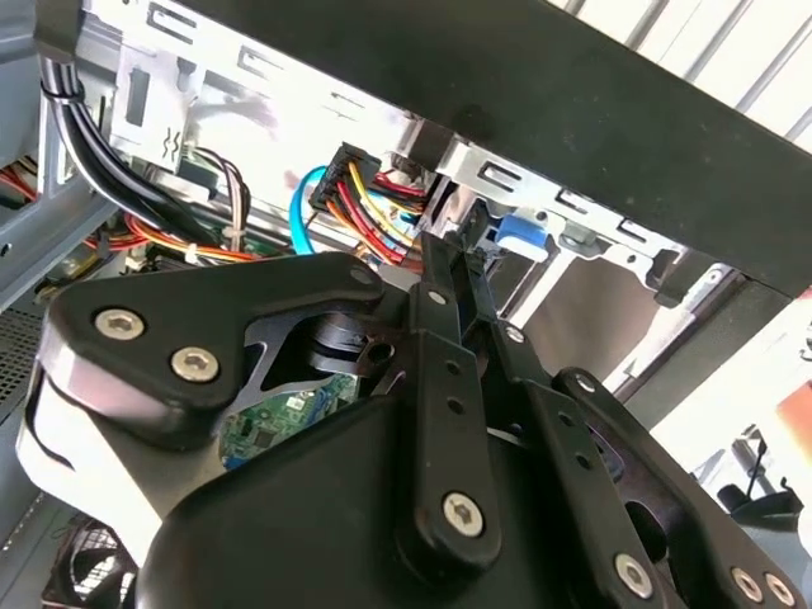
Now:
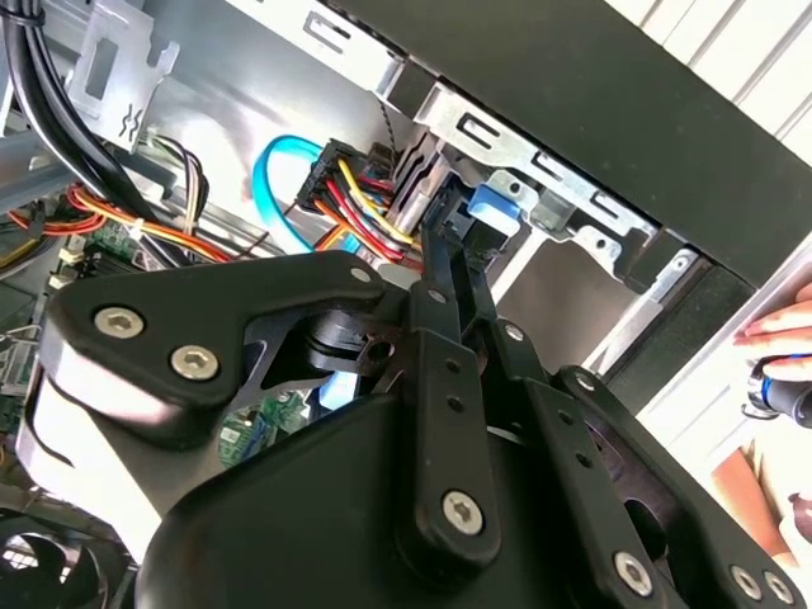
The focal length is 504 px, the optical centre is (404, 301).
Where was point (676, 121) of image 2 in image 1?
[704, 151]
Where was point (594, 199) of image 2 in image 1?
[621, 227]
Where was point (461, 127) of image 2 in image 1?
[482, 174]
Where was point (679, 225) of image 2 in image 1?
[709, 247]
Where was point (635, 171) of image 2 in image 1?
[661, 203]
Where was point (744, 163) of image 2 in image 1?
[779, 183]
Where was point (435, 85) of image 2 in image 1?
[454, 140]
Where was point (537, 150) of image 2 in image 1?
[560, 188]
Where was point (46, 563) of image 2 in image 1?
hidden
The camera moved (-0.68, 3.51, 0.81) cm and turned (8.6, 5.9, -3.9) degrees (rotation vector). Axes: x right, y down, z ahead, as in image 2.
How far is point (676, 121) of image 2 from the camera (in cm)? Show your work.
Match in image 1: (704, 151)
Lens distortion: small
Corrected for the turn = (704, 151) rotated by (-8.6, -5.9, 3.9) degrees = (636, 253)
Disparity in y = 253 − 121 = 132 px
Pixels from centre = 253 − 301 = -48 px
Depth = (focal length × move down − pixels from centre × move ahead) / disparity = (504 × 3.51 − (-48) × 0.81) / 132 = (1769.04 − (-38.88)) / 132 = 1807.92 / 132 = 13.7 cm
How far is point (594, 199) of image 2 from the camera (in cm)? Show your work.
Match in image 1: (621, 227)
Lens distortion: small
Corrected for the turn = (621, 227) rotated by (-8.6, -5.9, 3.9) degrees = (562, 317)
Disparity in y = 317 − 199 = 118 px
Pixels from centre = 317 − 301 = 16 px
Depth = (focal length × move down − pixels from centre × move ahead) / disparity = (504 × 3.51 − 16 × 0.81) / 118 = (1769.04 − 12.96) / 118 = 1756.08 / 118 = 14.9 cm
